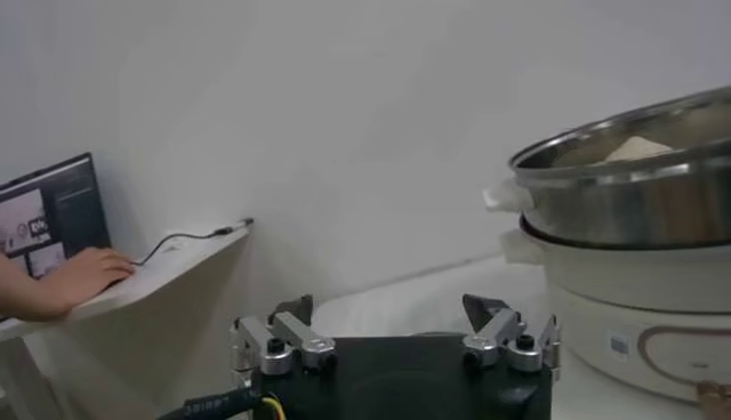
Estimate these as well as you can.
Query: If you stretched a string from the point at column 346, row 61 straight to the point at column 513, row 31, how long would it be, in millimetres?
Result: 304
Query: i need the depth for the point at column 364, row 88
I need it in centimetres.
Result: 71.9
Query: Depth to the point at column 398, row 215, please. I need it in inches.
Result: 29.9
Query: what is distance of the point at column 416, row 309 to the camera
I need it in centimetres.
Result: 63.5
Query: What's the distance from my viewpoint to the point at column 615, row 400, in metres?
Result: 0.336
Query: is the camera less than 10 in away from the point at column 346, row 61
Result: No
